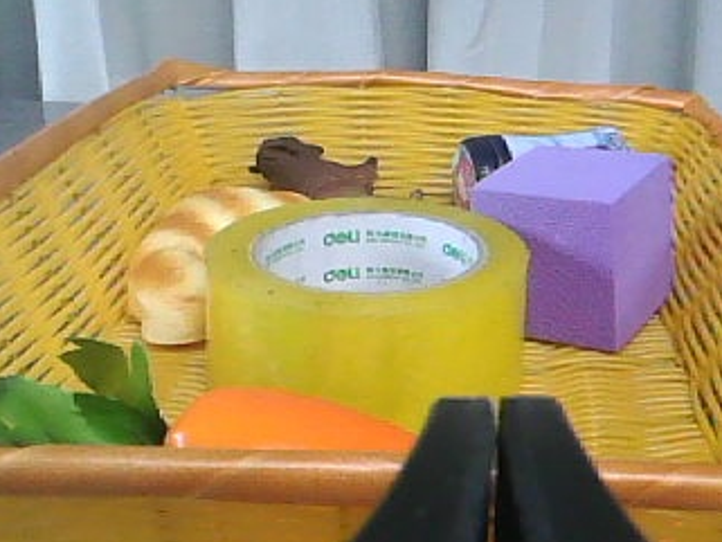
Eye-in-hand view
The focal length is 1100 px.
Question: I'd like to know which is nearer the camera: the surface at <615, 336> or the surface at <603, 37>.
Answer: The surface at <615, 336>

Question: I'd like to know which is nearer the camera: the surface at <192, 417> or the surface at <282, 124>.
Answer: The surface at <192, 417>

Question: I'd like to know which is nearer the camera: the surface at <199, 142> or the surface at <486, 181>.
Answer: The surface at <486, 181>

